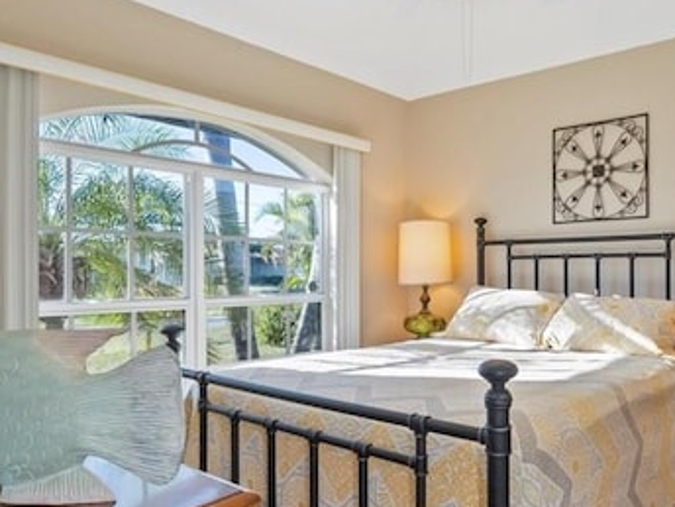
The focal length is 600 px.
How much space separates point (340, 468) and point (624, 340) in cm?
167

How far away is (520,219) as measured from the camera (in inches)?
153

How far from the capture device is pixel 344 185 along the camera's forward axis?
4126mm

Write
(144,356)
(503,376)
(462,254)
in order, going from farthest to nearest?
(462,254), (503,376), (144,356)

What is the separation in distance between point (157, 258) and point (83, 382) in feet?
8.80

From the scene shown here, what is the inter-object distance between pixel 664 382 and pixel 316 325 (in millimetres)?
2383

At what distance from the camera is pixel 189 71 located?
344 centimetres

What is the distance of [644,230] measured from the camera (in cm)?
325

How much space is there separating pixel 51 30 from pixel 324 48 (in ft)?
4.80

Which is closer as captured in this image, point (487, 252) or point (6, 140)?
point (6, 140)

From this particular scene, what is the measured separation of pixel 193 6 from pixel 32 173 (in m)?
1.18

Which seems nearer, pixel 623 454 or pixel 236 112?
pixel 623 454

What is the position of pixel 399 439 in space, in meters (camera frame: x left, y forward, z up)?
(-0.17, 1.62, -0.50)

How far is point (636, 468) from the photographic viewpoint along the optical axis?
188 cm

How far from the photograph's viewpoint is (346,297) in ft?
13.4

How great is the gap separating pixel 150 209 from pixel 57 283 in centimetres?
57

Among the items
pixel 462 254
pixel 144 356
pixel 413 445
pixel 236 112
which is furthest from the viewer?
pixel 462 254

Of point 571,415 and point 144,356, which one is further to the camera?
point 571,415

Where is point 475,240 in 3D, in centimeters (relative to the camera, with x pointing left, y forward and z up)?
(-98, 414, 9)

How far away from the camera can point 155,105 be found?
329 centimetres

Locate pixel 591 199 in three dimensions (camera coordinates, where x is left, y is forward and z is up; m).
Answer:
(-1.56, 3.50, 0.33)

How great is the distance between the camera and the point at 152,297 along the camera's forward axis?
336 cm

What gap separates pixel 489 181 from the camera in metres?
4.08
